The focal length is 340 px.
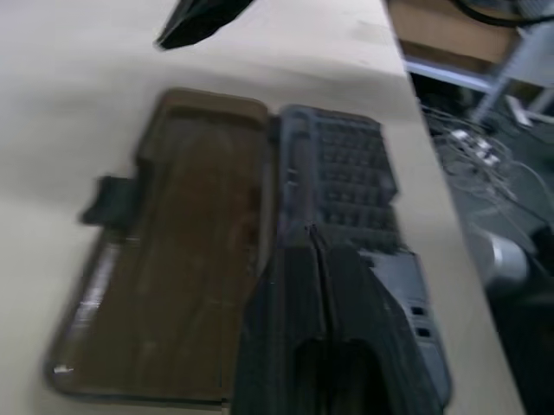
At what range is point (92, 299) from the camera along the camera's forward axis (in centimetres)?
14.7

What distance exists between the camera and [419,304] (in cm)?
16.3

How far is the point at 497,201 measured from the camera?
3.649 ft

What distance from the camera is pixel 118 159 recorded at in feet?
0.648

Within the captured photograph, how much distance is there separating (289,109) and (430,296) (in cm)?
15.4

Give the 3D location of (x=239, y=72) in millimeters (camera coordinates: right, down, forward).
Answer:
(-30, -113, 280)

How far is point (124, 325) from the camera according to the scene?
14.0 centimetres

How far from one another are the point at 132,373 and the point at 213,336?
34mm

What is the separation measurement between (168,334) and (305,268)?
0.098 metres

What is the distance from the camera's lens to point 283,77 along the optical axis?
289 millimetres

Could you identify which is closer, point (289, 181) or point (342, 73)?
point (289, 181)

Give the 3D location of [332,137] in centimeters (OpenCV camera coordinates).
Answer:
(3.8, -4.9, 23.3)

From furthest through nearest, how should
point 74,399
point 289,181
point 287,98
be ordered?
point 287,98 → point 289,181 → point 74,399

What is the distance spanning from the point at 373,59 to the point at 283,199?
240 mm

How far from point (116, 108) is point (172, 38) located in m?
0.082

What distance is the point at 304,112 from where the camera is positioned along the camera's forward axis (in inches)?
9.67

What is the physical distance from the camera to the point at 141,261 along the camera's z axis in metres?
0.160

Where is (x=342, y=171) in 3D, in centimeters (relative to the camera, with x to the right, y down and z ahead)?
(4.1, -2.3, 21.3)

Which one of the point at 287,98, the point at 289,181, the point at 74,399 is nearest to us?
the point at 74,399

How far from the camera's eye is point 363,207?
19.8 cm

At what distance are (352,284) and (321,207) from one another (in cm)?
12.7

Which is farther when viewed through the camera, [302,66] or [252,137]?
[302,66]

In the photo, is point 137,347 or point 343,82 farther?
point 343,82
